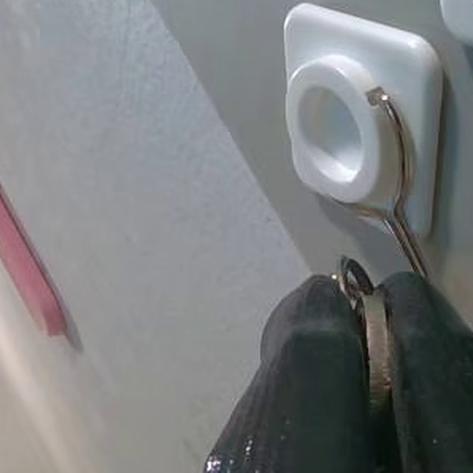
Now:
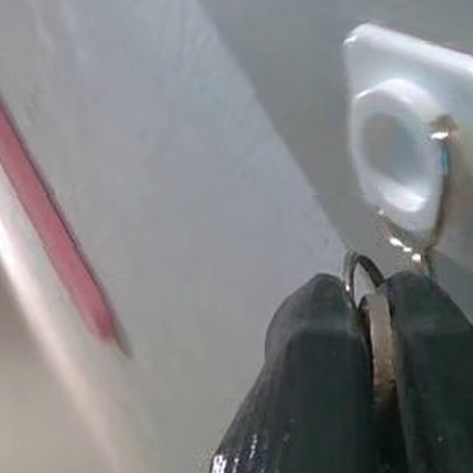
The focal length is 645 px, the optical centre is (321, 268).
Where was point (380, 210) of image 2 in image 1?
[313, 184]
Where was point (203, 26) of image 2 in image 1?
[150, 10]
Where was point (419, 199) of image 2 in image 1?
[353, 170]
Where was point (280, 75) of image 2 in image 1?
[224, 57]
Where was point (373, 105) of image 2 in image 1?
[310, 81]
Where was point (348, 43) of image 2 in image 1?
[287, 23]
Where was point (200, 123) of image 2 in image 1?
[148, 107]
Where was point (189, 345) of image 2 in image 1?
[140, 335]
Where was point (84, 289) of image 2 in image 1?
[33, 283]
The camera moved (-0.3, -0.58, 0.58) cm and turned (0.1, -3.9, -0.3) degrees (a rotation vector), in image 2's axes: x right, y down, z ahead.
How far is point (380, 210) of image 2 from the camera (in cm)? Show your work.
Same point in image 1: (313, 184)
Lens distortion: small
Corrected for the turn = (313, 184) rotated by (-0.1, 3.9, 0.3) degrees = (357, 185)
Parallax in y = 185 − 210 = -25 px
Pixels from centre = 185 − 268 = -83 px
Depth = (focal length × move down − pixels from centre × move ahead) / parallax = (645 × (-0.58) − (-83) × 0.58) / (-25) = (-374.1 − (-48.14)) / (-25) = -325.96 / (-25) = 13.0 cm
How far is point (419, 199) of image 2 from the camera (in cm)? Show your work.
Same point in image 1: (353, 170)
Lens distortion: small
Corrected for the turn = (353, 170) rotated by (-0.1, 3.9, 0.3) degrees = (398, 171)
Parallax in y = 171 − 199 = -28 px
Pixels from centre = 171 − 268 = -97 px
Depth = (focal length × move down − pixels from centre × move ahead) / parallax = (645 × (-0.58) − (-97) × 0.58) / (-28) = (-374.1 − (-56.26)) / (-28) = -317.84 / (-28) = 11.4 cm
